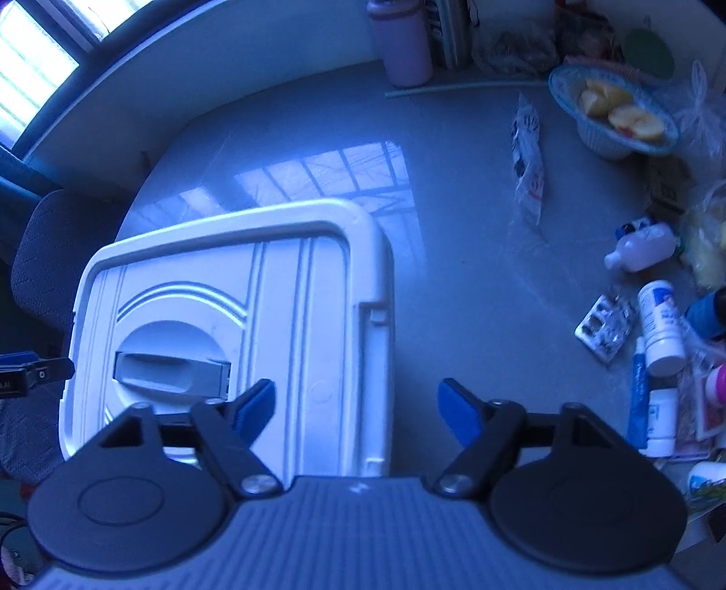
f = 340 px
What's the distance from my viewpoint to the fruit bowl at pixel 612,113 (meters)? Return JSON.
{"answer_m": 0.286}
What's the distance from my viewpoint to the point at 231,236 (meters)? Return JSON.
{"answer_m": 0.228}
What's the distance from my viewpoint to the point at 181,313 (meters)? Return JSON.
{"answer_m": 0.224}
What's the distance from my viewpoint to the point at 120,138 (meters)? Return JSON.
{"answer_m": 0.642}
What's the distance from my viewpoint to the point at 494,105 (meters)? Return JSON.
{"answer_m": 0.424}
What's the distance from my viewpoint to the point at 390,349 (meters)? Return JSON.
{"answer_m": 0.191}
